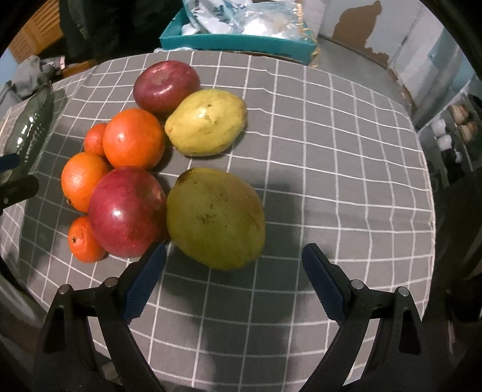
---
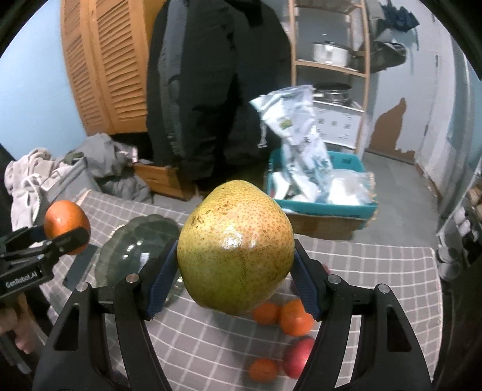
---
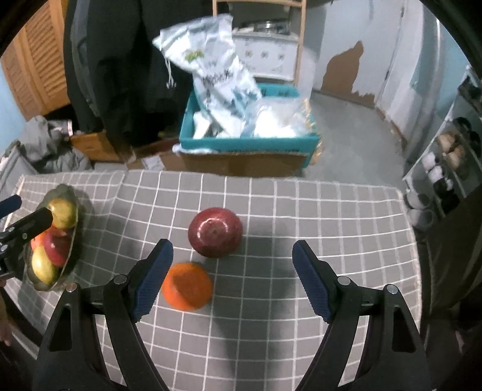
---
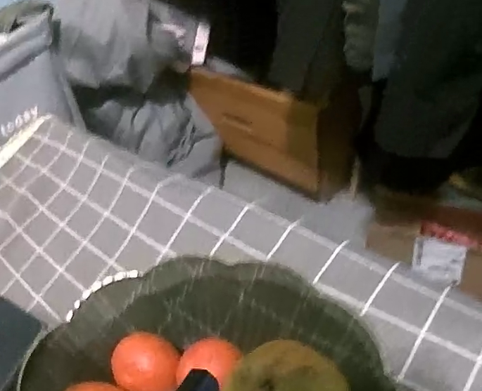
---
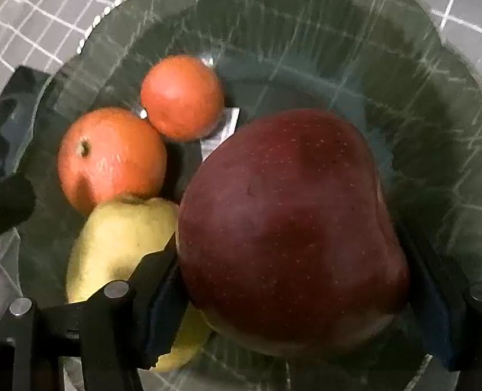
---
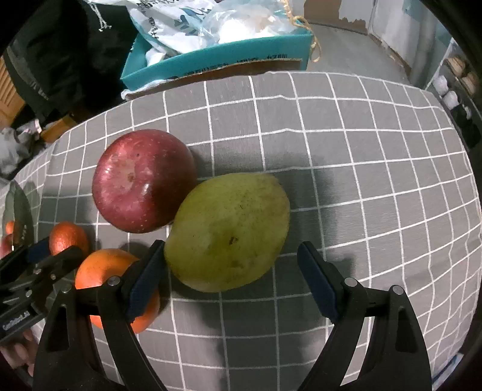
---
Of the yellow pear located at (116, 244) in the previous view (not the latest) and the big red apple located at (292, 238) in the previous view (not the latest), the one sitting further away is the yellow pear.
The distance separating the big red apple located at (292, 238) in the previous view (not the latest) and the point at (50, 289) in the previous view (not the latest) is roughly 0.170 m.
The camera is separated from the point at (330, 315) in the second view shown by 0.050 m.
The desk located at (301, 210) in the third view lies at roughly 0.290 m from the camera.
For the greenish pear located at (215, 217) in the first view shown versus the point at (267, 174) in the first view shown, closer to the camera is the greenish pear located at (215, 217) in the first view shown.
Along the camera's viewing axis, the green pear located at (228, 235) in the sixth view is 0.076 m out.
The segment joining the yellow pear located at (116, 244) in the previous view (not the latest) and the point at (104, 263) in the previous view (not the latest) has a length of 0.010 m.
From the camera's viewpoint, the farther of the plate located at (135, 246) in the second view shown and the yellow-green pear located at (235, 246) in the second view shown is the plate.
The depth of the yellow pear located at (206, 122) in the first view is 0.141 m.
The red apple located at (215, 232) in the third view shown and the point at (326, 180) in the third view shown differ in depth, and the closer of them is the red apple located at (215, 232) in the third view shown.
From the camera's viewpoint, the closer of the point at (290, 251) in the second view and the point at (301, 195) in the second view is the point at (290, 251) in the second view.
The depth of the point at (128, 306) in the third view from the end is 0.285 m.
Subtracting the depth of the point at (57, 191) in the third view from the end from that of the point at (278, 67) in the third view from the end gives 0.152 m.
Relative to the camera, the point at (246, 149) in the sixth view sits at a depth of 0.146 m.
